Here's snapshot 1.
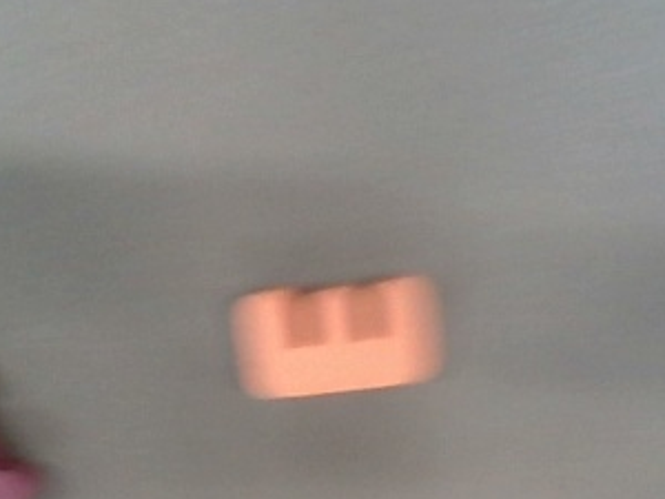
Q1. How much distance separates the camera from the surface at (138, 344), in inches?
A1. about 6.6 in

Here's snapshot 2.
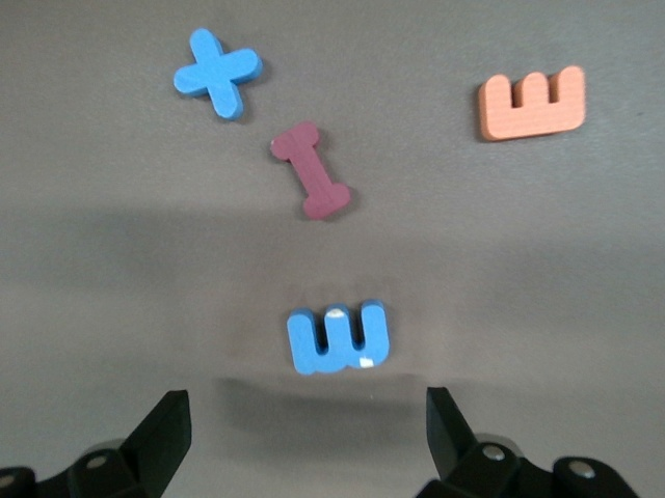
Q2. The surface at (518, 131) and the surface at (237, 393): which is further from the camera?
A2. the surface at (237, 393)

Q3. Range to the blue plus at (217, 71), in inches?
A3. about 5.4 in

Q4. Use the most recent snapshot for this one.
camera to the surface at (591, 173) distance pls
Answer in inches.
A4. about 5.6 in

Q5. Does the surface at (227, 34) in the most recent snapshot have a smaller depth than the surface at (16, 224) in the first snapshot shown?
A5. yes

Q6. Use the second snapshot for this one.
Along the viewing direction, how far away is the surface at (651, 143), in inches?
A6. about 5.5 in

